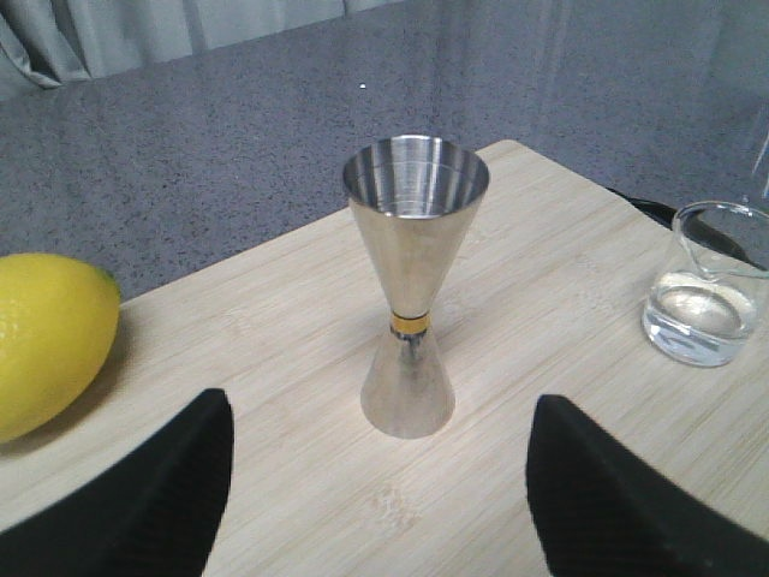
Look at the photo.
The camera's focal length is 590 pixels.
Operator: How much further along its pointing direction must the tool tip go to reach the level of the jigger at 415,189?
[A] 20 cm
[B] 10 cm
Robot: B
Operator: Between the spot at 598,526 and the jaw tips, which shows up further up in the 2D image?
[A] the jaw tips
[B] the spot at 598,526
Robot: A
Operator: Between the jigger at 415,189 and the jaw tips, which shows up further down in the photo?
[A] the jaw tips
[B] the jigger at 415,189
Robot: A
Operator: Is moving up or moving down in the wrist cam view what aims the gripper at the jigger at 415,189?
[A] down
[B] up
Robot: B
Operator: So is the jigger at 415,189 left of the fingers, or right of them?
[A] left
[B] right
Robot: B
